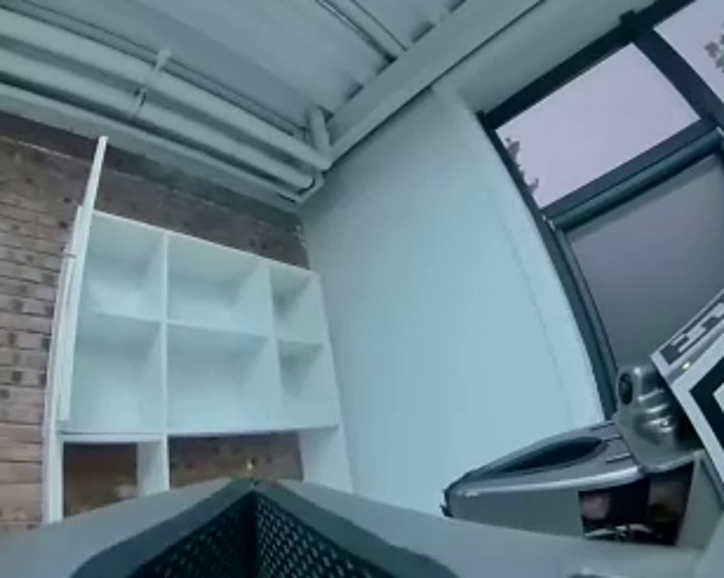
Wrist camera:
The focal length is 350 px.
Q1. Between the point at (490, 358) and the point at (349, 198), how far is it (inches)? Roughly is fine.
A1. The real-world distance between the point at (349, 198) and the point at (490, 358) is approximately 45 inches.

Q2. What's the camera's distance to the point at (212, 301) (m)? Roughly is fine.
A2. The camera sees the point at (212, 301) at a depth of 1.36 meters.

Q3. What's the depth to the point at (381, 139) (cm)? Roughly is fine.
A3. The camera is separated from the point at (381, 139) by 191 centimeters.

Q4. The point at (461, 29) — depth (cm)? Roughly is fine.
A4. The point at (461, 29) appears at a camera distance of 155 centimeters.

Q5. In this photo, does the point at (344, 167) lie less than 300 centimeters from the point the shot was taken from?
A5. Yep.

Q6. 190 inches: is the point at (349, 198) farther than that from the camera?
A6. Nope.

